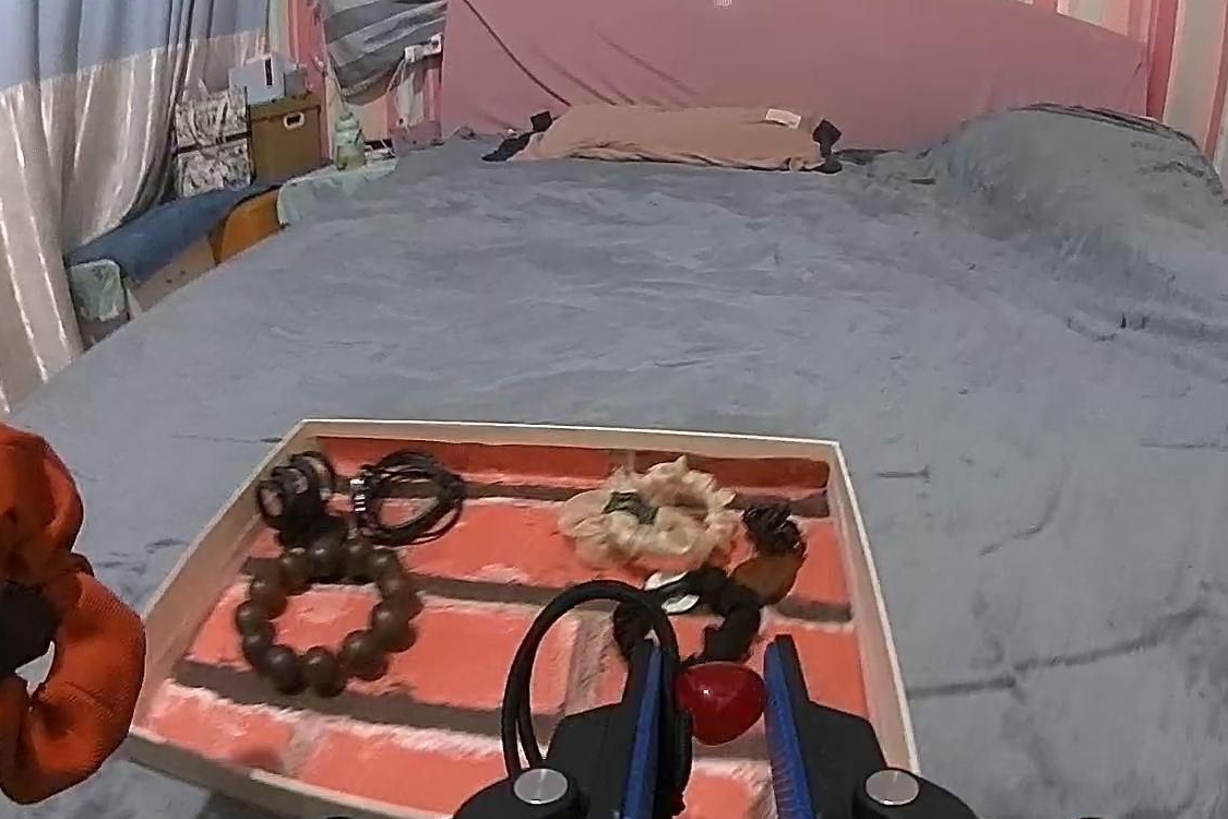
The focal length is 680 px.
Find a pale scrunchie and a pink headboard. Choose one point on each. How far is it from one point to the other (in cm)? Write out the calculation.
Pale scrunchie: pixel (695, 521), depth ≈ 33.5 cm
Pink headboard: pixel (890, 57), depth ≈ 144.3 cm
Offset in the image plane ≈ 124.6 cm
Depth offset = 144.3 - 33.5 = 110.8 cm
Total distance = sqrt(offset in the image plane^2 + depth offset^2) = sqrt(124.6^2 + 110.8^2) = 166.7 cm
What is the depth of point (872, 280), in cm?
73.2
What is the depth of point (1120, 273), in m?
0.694
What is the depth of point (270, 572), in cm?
28.8
